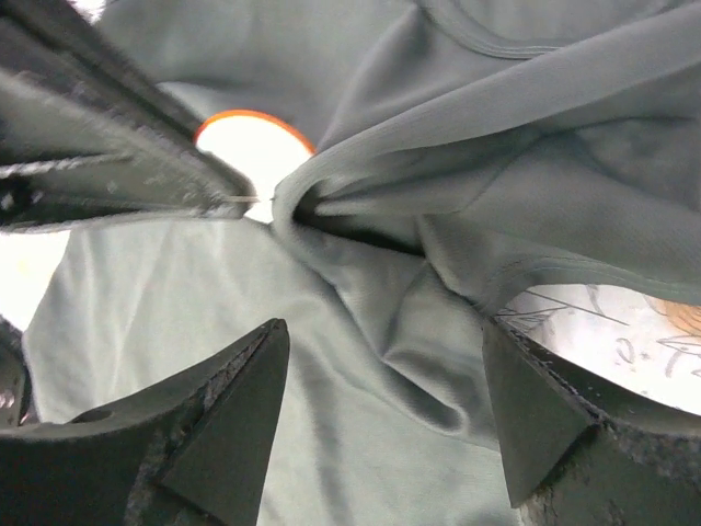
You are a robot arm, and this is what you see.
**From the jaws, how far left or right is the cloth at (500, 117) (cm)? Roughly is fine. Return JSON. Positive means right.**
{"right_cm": 3}

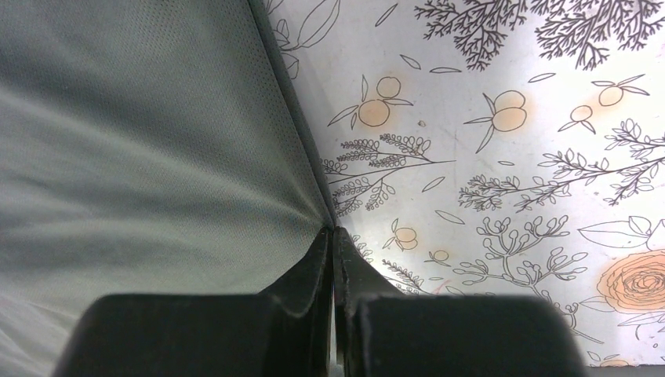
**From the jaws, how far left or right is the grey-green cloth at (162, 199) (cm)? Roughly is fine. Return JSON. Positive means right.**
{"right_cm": -8}

